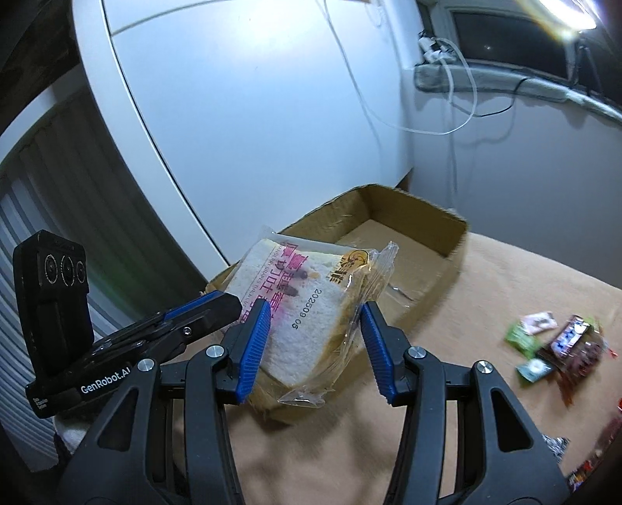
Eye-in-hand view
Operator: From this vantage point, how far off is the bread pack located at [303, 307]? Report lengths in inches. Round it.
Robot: approximately 5 inches
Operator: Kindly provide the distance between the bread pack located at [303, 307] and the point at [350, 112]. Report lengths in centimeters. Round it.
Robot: approximately 43 centimeters
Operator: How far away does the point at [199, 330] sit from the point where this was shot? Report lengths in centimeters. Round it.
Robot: approximately 12 centimeters
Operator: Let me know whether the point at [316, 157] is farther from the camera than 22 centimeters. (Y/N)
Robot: Y
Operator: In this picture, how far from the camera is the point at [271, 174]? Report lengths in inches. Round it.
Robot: approximately 13 inches
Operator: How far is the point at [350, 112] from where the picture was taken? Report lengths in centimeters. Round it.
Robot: approximately 42 centimeters
